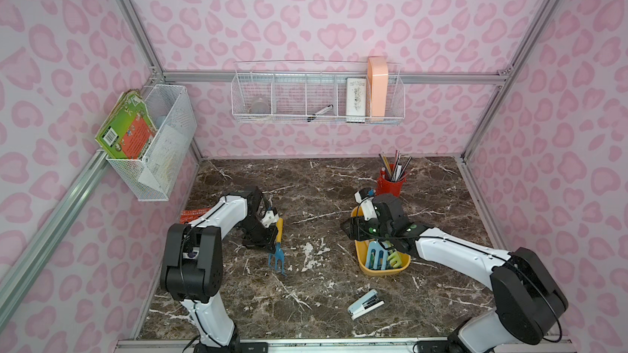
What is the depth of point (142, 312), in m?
0.88
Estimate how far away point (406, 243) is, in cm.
64.4
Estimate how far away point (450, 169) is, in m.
1.19
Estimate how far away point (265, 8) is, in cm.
83.1
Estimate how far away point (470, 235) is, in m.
0.98
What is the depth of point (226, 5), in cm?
82.3
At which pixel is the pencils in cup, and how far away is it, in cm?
(395, 172), 104.7 cm
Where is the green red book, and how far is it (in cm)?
(128, 131), 73.4 cm
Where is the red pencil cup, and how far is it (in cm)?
(396, 187), 105.0 cm
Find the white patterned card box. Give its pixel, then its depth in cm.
(356, 88), 93.2 cm
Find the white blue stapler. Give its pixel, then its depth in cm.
(366, 304), 81.9 cm
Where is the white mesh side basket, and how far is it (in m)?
(157, 176), 0.728 m
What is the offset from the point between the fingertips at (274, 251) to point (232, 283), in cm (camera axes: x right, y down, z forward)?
-13.0, 9.4, -2.3
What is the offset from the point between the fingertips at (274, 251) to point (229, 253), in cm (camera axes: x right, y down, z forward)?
-16.1, 1.6, 4.3
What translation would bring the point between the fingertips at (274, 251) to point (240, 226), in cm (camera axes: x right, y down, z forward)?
-7.5, -10.6, -13.6
